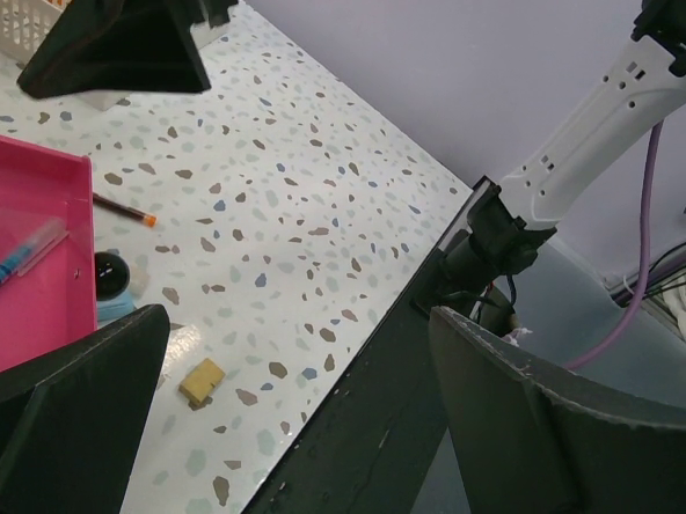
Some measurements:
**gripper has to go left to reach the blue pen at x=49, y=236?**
Yes

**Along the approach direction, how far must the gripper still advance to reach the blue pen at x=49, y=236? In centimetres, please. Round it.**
11

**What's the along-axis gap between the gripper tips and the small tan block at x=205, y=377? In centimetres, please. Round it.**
8

